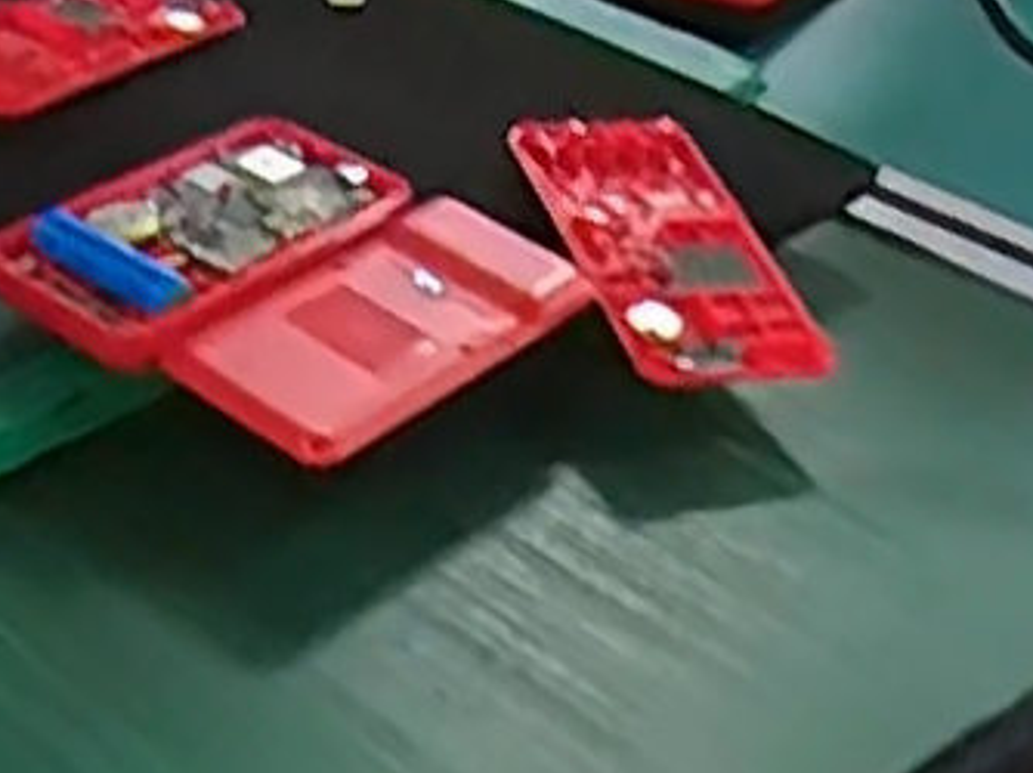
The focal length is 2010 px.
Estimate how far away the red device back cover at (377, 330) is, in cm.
54.5
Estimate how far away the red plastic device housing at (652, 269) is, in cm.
59.6
